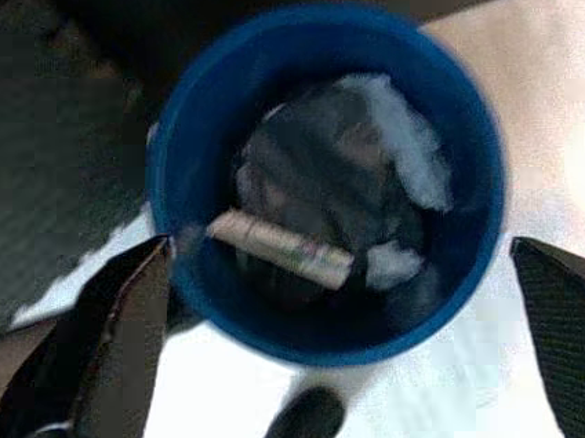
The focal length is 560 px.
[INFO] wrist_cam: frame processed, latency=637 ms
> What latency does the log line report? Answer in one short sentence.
The reported latency is 637 ms.
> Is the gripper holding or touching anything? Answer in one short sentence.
The gripper doesn't appear to be holding anything.
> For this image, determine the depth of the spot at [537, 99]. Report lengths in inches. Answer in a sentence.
Measured from the camera, the spot at [537, 99] is 25.6 inches away.
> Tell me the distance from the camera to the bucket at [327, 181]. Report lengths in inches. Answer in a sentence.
From where the picture was taken, the bucket at [327, 181] is about 21.1 inches away.
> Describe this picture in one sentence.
A blurry view from above shows a round blue bin with dark and pale crumpled items and a light-coloured tube-like object inside, with dark gripper parts at the edges of the photo.
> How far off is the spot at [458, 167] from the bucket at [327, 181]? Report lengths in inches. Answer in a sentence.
The real-world distance between the bucket at [327, 181] and the spot at [458, 167] is approximately 4.8 inches.
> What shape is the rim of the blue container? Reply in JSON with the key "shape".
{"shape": "round"}
